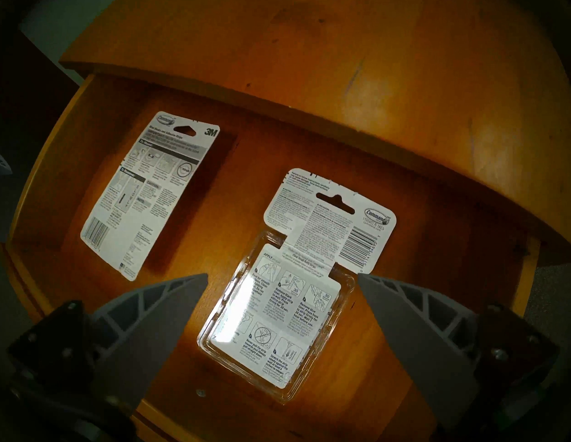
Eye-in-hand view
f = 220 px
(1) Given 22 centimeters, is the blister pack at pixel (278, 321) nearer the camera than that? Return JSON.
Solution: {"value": true}
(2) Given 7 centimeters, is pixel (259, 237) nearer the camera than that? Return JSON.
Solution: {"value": false}
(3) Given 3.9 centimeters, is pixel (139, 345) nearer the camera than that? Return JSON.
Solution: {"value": false}
